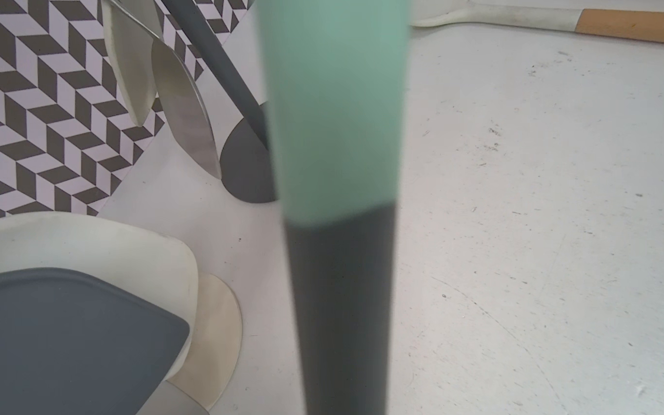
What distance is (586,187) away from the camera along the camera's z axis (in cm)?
25.0

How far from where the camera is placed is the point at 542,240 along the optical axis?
24.0 centimetres

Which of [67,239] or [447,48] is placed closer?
[67,239]

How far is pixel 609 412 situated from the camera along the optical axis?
0.178m

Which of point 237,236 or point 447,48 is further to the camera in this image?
point 447,48

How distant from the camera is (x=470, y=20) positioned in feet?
1.220

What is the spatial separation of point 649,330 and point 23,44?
22.78 inches

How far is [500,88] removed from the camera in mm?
319

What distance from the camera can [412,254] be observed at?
0.264 meters

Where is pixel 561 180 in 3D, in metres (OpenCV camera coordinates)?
(0.177, -0.018, 0.259)

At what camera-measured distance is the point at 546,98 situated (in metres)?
0.299

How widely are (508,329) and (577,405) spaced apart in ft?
0.176

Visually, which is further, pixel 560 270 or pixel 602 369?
pixel 560 270

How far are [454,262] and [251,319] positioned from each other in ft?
0.576

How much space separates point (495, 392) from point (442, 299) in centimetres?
6.6

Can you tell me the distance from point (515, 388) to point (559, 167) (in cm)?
16.4

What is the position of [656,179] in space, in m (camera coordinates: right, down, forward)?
(0.231, -0.018, 0.238)

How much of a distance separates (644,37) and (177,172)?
466 mm

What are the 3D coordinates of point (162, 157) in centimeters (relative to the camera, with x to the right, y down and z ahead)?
(-21.7, -5.6, 43.2)

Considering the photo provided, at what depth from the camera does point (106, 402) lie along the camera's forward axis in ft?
0.527

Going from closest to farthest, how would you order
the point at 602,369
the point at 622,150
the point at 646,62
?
the point at 602,369 < the point at 622,150 < the point at 646,62

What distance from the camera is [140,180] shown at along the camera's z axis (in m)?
0.422

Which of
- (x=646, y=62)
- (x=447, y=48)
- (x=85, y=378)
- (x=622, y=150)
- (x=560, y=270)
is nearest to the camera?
(x=85, y=378)
